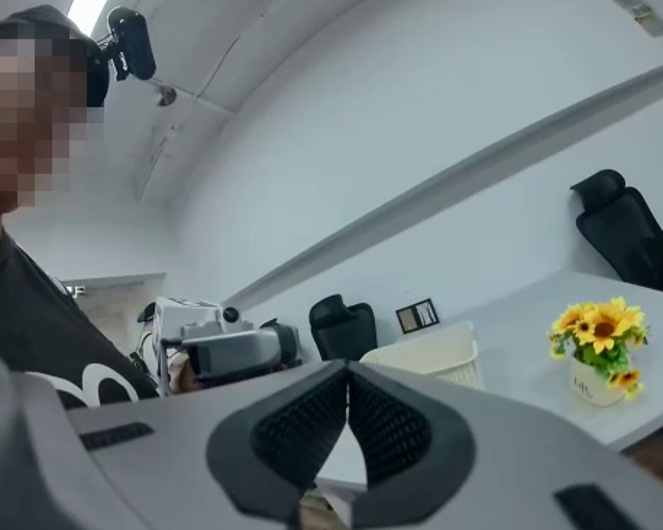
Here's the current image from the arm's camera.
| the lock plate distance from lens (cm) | not in the image |
| basket pixel | (427, 356) |
